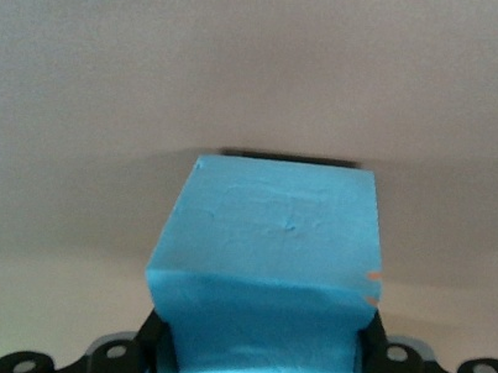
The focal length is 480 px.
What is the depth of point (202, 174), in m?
0.155
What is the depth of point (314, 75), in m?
0.159
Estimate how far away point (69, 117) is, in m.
0.174
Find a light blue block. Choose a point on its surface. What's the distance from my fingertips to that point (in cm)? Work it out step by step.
Where the fingertips would meet: at (269, 324), depth ≈ 16.4 cm
Light blue block: at (263, 268), depth ≈ 12.3 cm
Ahead = object depth − fingertip depth = 12.3 − 16.4 = -4.1 cm
Right of the fingertips ≈ 0.1 cm
Down from the fingertips ≈ -3.0 cm
Total distance = √(ahead² + right² + down²) = √((-4.1)² + 0.1² + (-3.0)²) = 5.1 cm
